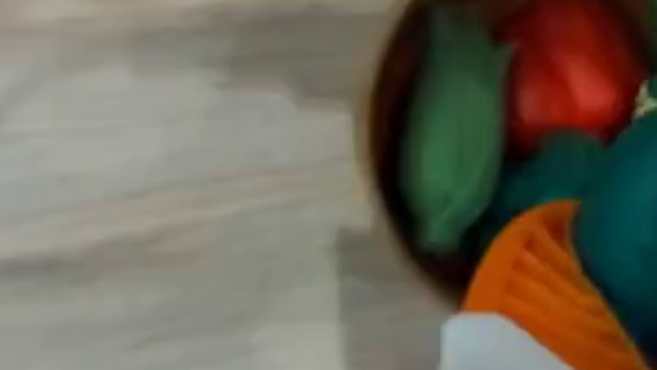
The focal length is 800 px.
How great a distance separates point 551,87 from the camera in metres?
0.310

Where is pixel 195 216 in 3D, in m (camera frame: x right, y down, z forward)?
(-0.058, 0.014, 0.368)

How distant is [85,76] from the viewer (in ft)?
1.233

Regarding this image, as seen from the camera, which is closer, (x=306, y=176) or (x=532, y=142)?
(x=532, y=142)

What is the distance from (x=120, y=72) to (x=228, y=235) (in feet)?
0.285

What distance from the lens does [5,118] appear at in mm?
373

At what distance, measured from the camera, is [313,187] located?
36.9 centimetres

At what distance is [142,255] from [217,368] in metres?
0.060

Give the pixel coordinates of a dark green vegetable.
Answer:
(655, 202)

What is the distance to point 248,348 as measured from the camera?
1.179ft

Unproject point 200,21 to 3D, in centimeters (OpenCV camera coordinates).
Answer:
(-5.7, -7.3, 37.9)

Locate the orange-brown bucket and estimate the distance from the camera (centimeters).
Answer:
(377, 103), 29.8 centimeters

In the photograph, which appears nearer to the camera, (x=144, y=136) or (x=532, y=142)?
(x=532, y=142)

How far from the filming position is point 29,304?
1.190 ft

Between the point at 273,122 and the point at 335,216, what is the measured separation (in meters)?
0.050

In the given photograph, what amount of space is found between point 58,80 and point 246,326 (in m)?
0.136

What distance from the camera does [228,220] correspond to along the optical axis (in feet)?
1.205

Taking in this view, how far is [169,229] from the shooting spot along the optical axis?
0.367m
